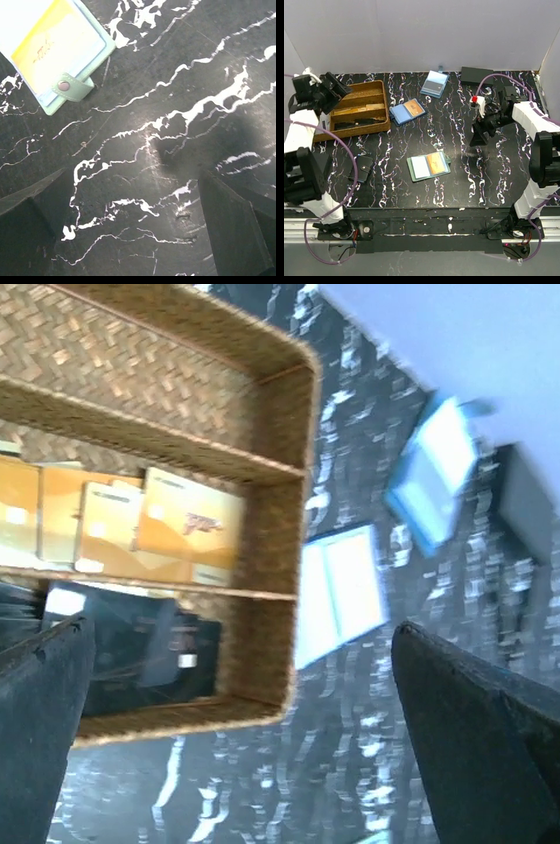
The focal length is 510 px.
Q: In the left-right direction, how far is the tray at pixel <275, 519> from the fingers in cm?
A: right: 2.2
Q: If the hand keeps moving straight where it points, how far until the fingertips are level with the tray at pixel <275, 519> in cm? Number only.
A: 18.0
